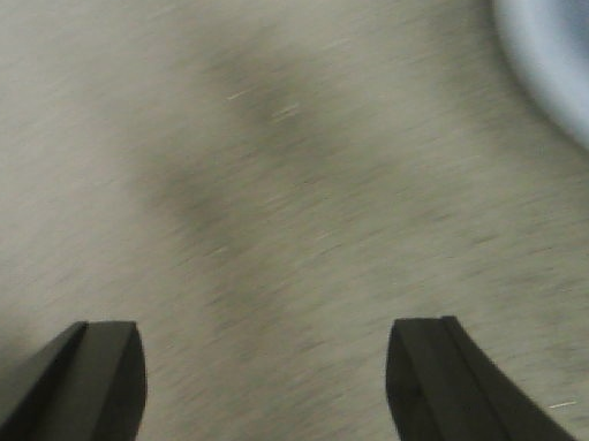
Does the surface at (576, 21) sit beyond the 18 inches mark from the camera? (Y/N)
N
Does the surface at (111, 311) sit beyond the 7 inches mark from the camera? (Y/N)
Y
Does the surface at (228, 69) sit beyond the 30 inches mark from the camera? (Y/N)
N
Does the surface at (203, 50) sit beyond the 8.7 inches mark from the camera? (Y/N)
Y
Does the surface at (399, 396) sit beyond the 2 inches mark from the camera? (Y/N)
Y
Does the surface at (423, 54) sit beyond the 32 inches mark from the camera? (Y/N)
N
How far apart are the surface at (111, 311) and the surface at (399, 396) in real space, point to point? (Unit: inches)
12.4 inches
